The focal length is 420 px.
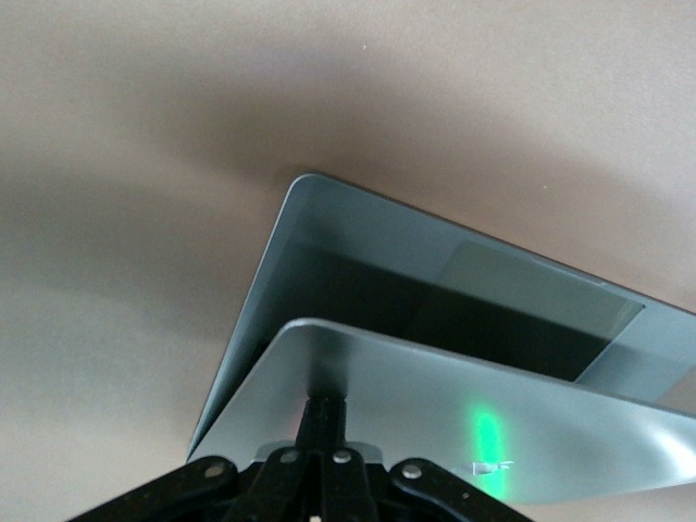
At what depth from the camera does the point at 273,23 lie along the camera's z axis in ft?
0.481

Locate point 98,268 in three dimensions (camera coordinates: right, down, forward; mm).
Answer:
(-113, 1, 186)

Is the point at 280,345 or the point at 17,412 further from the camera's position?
the point at 17,412

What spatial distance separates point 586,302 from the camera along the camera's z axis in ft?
0.797

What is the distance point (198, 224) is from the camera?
0.600ft

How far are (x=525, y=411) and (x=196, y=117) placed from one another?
0.602 feet

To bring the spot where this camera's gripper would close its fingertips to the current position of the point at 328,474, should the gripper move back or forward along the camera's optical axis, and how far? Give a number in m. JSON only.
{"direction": "back", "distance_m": 0.056}

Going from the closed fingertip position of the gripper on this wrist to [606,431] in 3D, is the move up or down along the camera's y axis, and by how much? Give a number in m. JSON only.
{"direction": "down", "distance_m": 0.020}

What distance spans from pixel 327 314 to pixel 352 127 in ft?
0.308

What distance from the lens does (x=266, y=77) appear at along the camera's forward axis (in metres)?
0.156

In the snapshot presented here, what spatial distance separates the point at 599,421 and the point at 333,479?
0.502 ft

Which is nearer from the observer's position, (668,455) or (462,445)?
(462,445)

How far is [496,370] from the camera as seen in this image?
15.7 cm

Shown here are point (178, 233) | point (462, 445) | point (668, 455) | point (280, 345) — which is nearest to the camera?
point (280, 345)

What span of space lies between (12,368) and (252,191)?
15.4 centimetres

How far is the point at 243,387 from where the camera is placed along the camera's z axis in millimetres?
166

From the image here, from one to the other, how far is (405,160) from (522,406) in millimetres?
117

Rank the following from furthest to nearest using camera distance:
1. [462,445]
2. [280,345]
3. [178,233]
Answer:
[462,445] → [178,233] → [280,345]

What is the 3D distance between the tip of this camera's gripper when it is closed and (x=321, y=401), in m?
0.013

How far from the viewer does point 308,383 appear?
160 mm

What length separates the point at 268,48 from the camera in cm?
15.0

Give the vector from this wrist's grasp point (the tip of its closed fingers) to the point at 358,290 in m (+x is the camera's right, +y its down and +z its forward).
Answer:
(0.014, -0.050, 0.047)

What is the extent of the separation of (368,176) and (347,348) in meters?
0.078

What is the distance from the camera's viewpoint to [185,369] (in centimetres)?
22.7

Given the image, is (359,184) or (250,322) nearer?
(359,184)

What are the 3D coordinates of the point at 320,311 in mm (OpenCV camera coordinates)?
(-16, 23, 215)

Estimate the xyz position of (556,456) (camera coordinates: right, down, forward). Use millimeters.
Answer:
(113, 105, 231)
